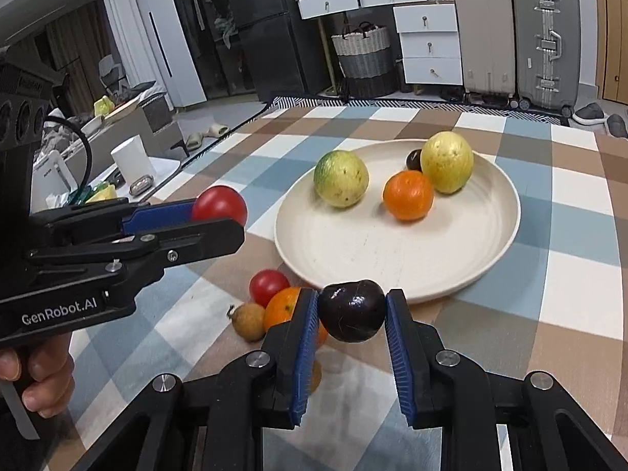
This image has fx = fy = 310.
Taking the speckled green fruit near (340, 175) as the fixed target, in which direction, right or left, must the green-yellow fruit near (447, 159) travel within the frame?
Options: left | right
left
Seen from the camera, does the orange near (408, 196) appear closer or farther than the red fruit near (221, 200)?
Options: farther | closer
farther
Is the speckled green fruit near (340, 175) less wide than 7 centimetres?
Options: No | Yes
Yes
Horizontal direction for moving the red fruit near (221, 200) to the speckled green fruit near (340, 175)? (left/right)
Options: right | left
right
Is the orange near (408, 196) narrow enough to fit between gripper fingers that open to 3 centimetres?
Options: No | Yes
No
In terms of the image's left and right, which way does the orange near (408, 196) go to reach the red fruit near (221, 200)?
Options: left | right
left
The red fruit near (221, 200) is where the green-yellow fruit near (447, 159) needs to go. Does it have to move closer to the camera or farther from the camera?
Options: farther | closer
closer
